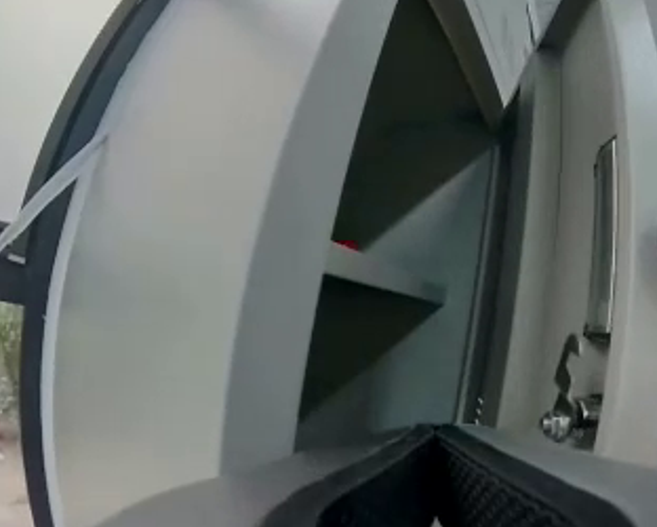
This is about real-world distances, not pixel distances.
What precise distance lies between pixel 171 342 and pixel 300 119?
0.088m

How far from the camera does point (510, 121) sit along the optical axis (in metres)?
0.326

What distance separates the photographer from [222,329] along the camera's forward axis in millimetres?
96

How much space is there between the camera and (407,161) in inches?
16.79

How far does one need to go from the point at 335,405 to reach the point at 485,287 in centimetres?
25.5

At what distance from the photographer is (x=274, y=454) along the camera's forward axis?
0.103 metres

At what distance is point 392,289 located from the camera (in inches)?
10.36

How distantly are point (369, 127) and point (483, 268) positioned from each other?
0.949 ft

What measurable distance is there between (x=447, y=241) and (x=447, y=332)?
109mm

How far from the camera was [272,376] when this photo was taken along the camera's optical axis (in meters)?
0.103

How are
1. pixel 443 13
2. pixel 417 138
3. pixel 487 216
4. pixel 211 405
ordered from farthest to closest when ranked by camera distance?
pixel 417 138
pixel 487 216
pixel 443 13
pixel 211 405

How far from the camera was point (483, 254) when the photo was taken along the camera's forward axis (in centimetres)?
32.1

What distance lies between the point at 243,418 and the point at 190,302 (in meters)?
0.042

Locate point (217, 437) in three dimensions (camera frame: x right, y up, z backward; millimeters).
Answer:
(-35, -50, -90)

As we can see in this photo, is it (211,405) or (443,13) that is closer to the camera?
(211,405)

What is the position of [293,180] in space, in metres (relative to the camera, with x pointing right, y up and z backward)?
(-0.012, 0.026, -0.104)

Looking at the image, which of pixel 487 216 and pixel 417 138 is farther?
pixel 417 138

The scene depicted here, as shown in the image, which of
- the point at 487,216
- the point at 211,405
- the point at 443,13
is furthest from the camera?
the point at 487,216

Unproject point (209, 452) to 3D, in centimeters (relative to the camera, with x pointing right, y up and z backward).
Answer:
(-3.9, -5.6, -9.1)

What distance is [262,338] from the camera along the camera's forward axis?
0.327 ft

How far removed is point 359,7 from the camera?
114mm

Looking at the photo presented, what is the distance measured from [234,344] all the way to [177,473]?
5.7 cm
